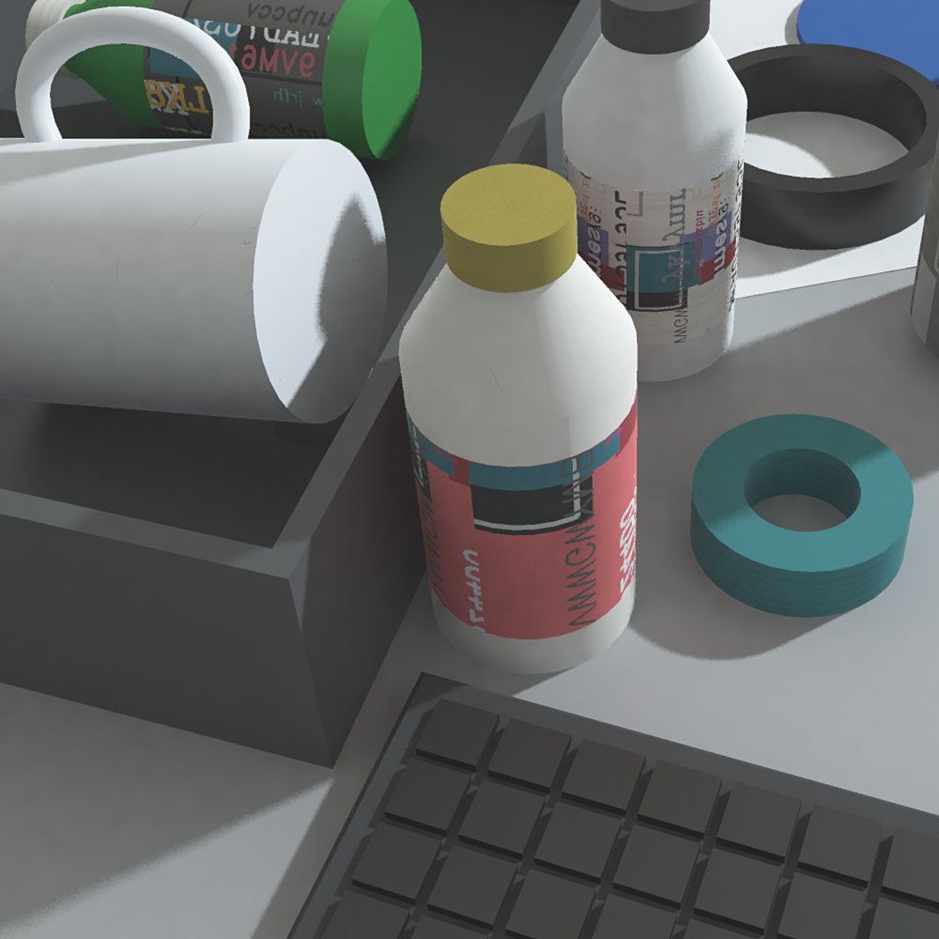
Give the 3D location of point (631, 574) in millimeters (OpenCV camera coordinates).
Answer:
(43, 28, 426)

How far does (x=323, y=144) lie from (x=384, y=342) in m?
0.095

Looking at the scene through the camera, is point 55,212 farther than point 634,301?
No

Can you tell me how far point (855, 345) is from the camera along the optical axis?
20.06 inches

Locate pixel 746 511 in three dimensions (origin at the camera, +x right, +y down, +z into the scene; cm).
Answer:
(7.6, 1.1, 43.7)

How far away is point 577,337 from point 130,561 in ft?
0.382

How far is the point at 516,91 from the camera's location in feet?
2.032

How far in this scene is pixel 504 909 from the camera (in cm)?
36.4

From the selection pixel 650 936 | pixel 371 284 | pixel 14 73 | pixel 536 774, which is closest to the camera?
pixel 650 936

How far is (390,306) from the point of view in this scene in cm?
53.4

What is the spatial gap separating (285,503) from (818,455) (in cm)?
15.5

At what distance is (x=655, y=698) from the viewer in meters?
0.419

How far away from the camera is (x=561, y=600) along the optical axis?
40.7cm

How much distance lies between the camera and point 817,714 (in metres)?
0.412

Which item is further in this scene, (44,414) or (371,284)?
(44,414)

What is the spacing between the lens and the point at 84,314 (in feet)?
1.429

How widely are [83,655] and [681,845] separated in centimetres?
15.9

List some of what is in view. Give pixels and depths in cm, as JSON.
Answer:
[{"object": "bottle", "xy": [660, 177], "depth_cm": 44.8}]
